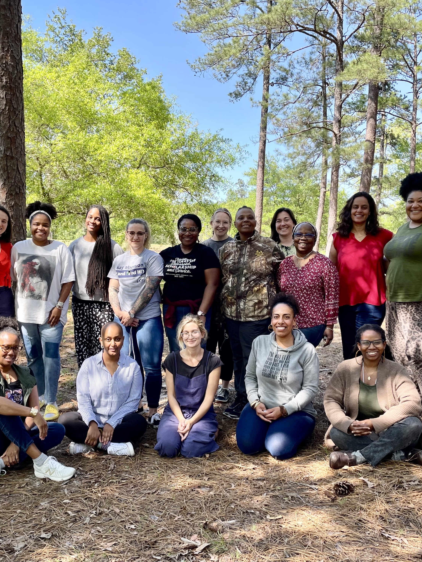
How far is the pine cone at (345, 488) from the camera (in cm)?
303.5
